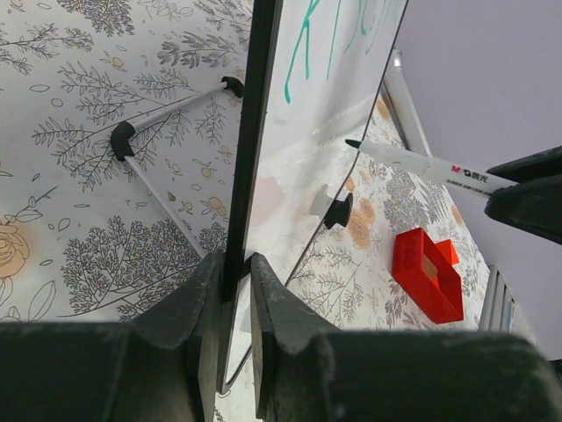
distance gripper fingertips→the whiteboard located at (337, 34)? Answer: Roughly 94mm.
How big is the gap between the gripper tips and the marker located at (438, 170)? Answer: Roughly 95mm.
